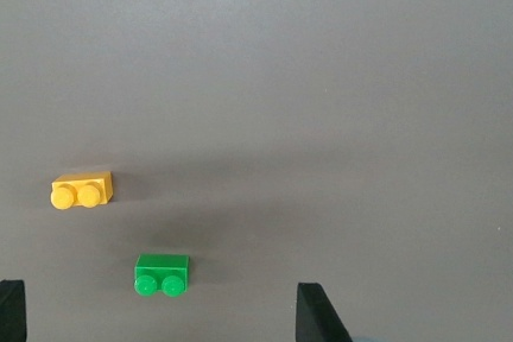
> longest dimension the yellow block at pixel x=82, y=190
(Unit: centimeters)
6.9 centimeters
